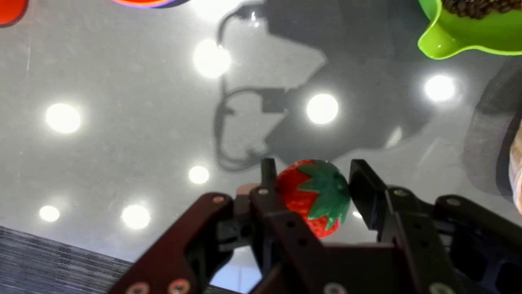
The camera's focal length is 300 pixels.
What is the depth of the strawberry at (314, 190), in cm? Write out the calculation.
Actual size ≈ 4.0 cm
Edges: (289, 166), (344, 219)
Apparent size = √((344 − 289)² + (219 − 166)²) = 76 px
Depth = focal length × actual size / apparent size = 300 × 4.0 / 76 = 15.8 cm
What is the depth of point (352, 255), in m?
0.091
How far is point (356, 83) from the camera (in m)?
0.369
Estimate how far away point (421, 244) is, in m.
0.087
